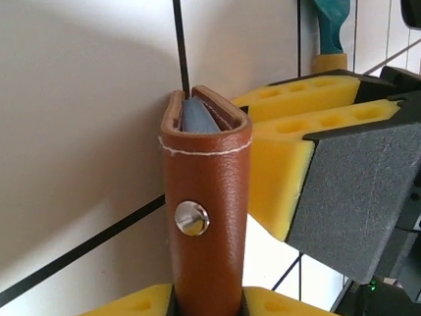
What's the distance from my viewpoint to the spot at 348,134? Around 4.4 inches.
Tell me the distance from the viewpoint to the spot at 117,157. Around 4.8 inches.
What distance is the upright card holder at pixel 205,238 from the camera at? Around 2.8 inches.
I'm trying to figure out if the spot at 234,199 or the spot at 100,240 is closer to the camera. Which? The spot at 234,199.
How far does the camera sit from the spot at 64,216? Around 4.3 inches.
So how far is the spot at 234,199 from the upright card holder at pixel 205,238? Around 0.4 inches.
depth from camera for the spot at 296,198 Around 4.7 inches.
